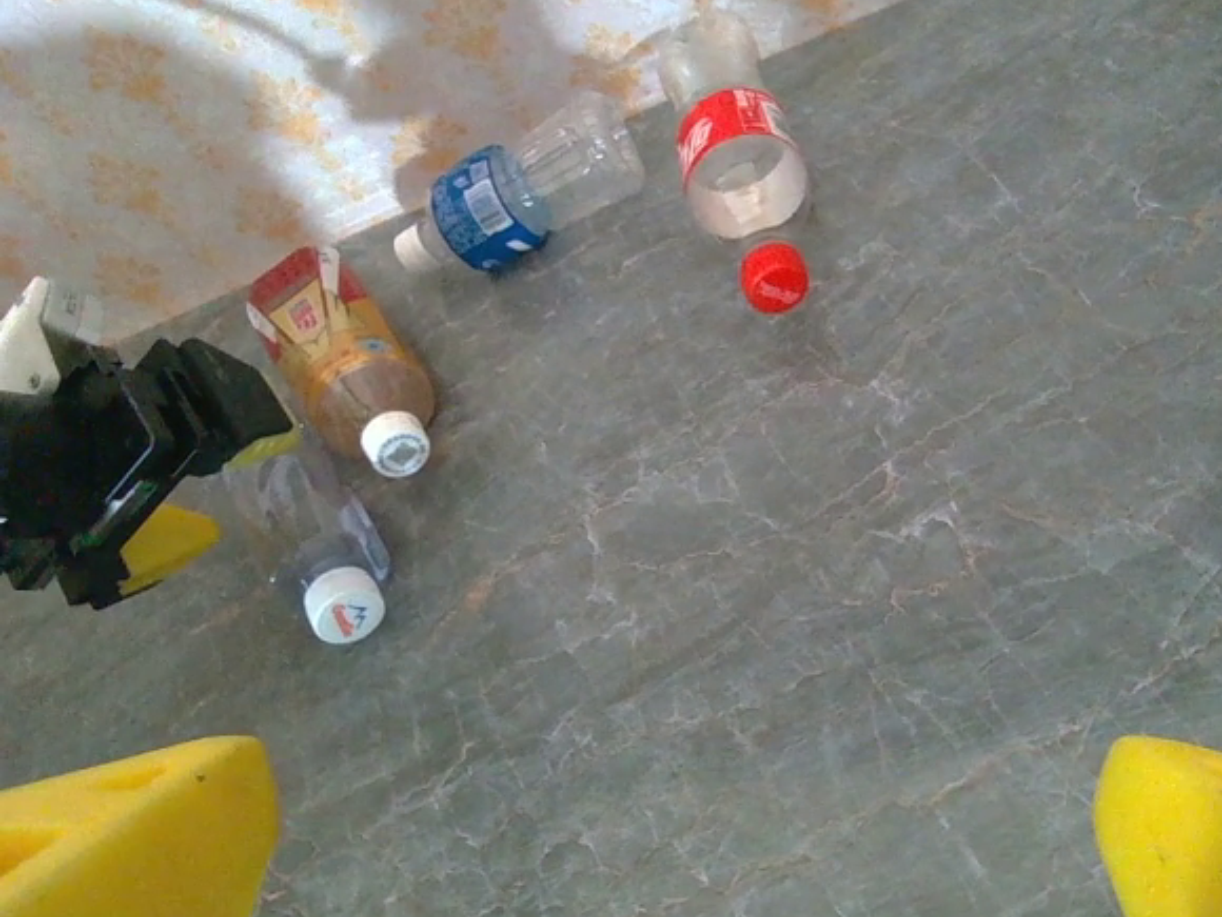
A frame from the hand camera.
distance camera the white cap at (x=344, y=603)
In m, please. About 0.364 m.
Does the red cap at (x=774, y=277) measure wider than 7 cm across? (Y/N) N.
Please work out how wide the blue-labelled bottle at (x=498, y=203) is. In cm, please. I'd put it at 6.2 cm.
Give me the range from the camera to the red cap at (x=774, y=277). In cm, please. The red cap at (x=774, y=277) sits about 36.8 cm away.
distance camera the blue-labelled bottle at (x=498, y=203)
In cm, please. Maybe 47.5 cm.
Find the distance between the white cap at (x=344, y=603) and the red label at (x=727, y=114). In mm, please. My estimate is 297 mm.
